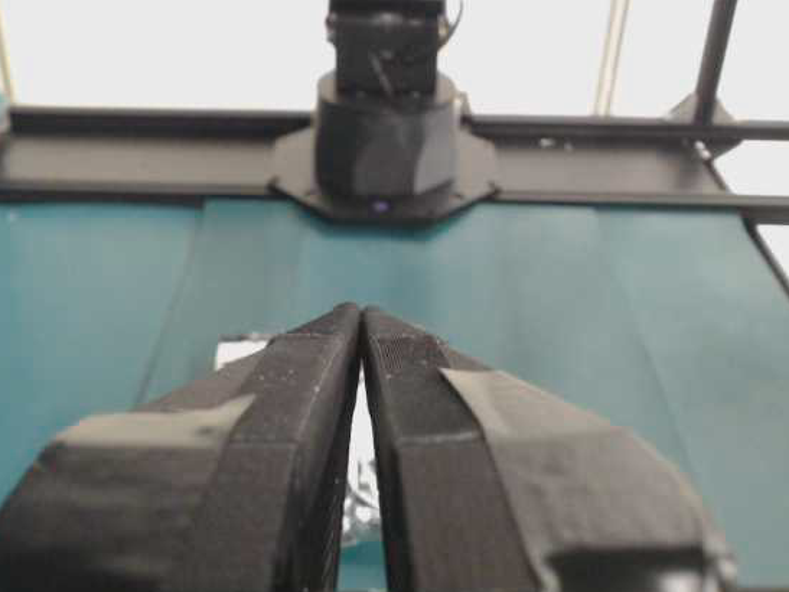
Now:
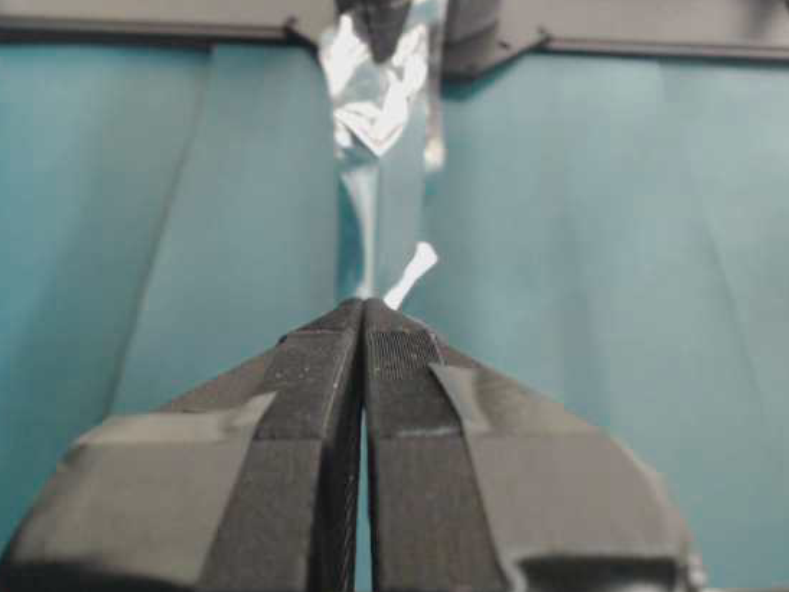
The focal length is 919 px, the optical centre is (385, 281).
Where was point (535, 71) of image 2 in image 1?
[487, 217]
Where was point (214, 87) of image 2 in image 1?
[206, 233]
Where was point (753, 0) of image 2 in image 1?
[676, 162]
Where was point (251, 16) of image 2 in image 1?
[239, 179]
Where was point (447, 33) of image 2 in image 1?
[410, 185]
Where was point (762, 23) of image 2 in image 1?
[684, 179]
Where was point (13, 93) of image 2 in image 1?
[28, 241]
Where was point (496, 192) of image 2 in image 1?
[454, 310]
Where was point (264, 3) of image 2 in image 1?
[250, 169]
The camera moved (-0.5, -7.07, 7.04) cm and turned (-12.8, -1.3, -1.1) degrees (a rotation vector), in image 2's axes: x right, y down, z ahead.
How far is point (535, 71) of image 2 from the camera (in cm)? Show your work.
In image 1: (487, 217)
Lens distortion: small
Without the rotation = (487, 217) rotated by (12.8, 1.3, 1.1) degrees = (516, 6)
Disparity in y = 6 − 71 = -65 px
Pixels from centre = 6 − 281 = -275 px
Depth = (focal length × move down − pixels from centre × move ahead) ÷ disparity = (919 × (-7.07) − (-275) × 7.04) ÷ (-65) = (-6497.33 − (-1936)) ÷ (-65) = -4561.33 ÷ (-65) = 70.2 cm
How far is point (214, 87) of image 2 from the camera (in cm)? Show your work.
In image 1: (206, 233)
Lens distortion: small
Without the rotation = (206, 233) rotated by (12.8, 1.3, 1.1) degrees = (224, 18)
Disparity in y = 18 − 87 = -69 px
Pixels from centre = 18 − 281 = -263 px
Depth = (focal length × move down − pixels from centre × move ahead) ÷ disparity = (919 × (-7.07) − (-263) × 7.04) ÷ (-69) = (-6497.33 − (-1851.52)) ÷ (-69) = -4645.81 ÷ (-69) = 67.3 cm
